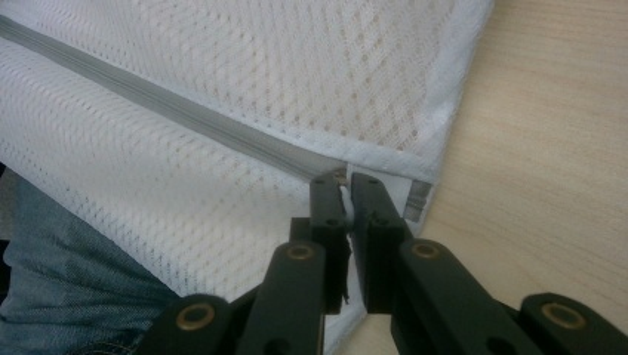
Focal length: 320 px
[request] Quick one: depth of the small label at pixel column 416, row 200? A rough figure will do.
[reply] 13 centimetres
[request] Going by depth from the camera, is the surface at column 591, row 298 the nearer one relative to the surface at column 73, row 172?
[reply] Yes
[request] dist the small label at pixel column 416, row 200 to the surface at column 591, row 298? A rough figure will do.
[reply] 7 centimetres
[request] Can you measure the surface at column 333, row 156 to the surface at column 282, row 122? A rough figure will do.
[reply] 4 centimetres
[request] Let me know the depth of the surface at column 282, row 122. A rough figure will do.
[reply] 17 centimetres
